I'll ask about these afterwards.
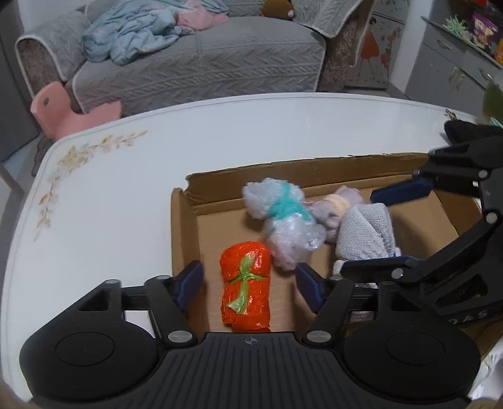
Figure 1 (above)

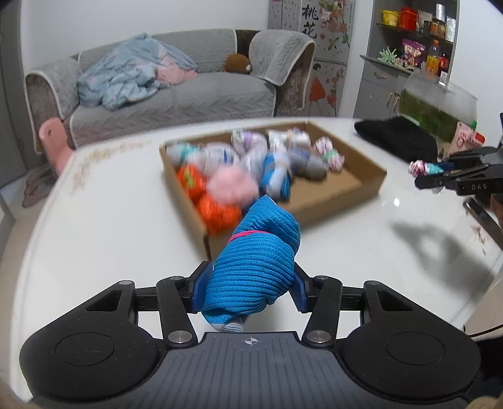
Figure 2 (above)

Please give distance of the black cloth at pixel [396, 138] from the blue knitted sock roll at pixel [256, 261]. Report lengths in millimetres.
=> approx. 582 mm
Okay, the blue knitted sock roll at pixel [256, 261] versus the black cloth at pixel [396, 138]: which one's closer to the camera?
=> the blue knitted sock roll
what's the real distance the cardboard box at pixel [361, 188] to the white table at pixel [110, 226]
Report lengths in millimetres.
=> approx. 375 mm
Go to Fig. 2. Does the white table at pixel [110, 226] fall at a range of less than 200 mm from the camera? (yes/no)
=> no
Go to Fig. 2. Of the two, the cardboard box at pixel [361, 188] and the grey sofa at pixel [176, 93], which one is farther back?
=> the grey sofa
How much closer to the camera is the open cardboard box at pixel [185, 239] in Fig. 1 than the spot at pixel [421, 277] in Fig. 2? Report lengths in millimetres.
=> 82 mm
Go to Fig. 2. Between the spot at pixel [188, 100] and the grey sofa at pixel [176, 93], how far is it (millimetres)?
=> approx. 87 mm
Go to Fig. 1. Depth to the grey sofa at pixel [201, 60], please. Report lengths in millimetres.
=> approx. 799 mm
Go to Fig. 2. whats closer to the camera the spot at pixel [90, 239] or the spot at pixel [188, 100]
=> the spot at pixel [90, 239]
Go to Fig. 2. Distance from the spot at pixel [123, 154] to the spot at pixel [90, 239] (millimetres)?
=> approx. 243 mm
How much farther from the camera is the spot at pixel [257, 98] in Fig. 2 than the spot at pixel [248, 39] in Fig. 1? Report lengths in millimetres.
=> 396 mm
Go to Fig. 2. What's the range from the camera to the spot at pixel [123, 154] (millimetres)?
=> approx. 445 mm
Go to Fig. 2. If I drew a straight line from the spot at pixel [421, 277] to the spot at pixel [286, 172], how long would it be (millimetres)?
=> approx. 252 mm
